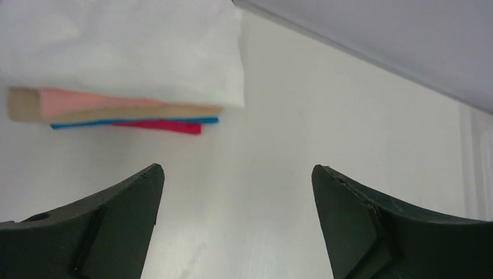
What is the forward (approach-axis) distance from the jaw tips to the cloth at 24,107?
12.2 centimeters.

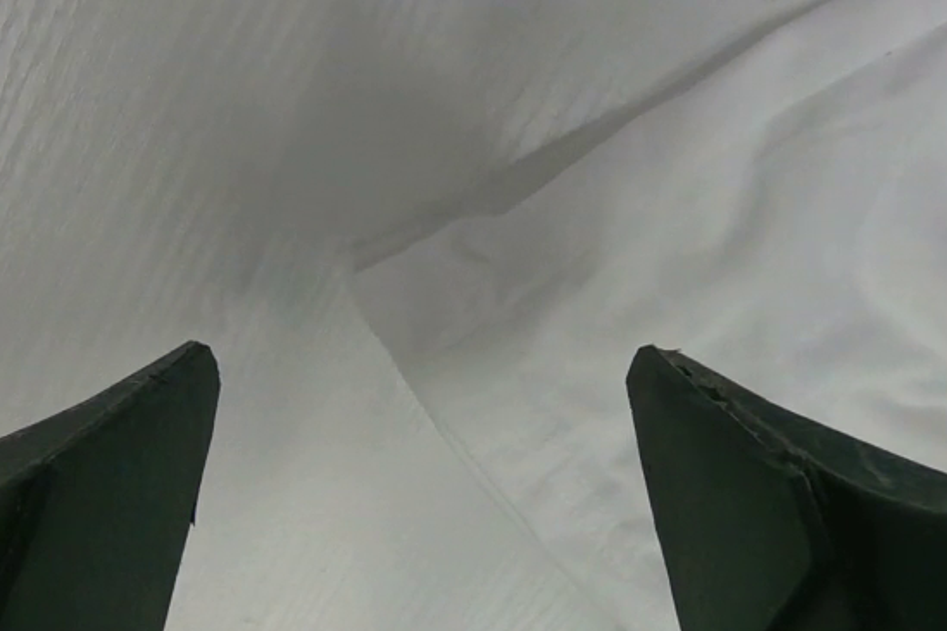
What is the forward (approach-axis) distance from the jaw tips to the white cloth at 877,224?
4.3 centimeters.

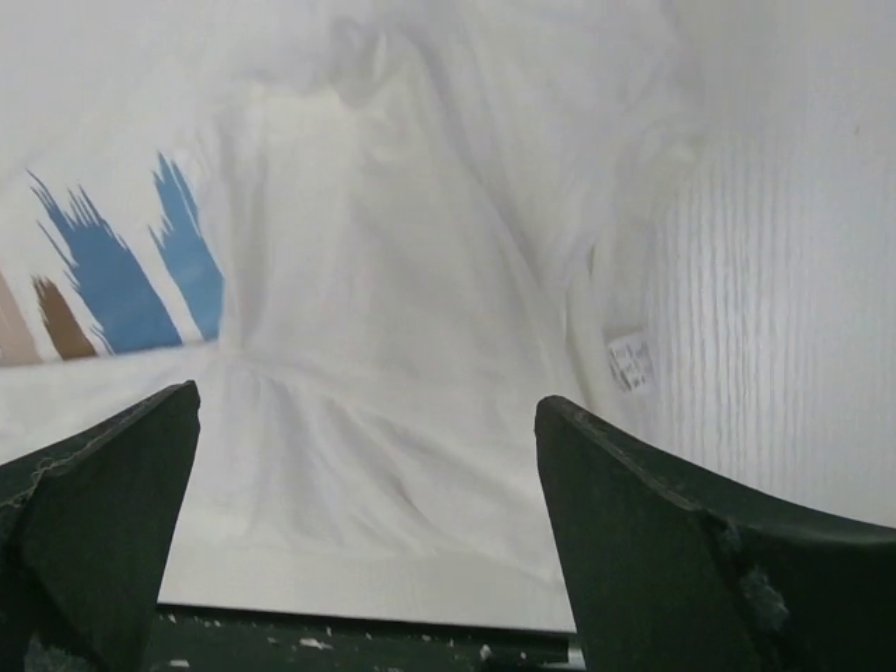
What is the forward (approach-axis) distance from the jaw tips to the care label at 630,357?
7.2 centimeters.

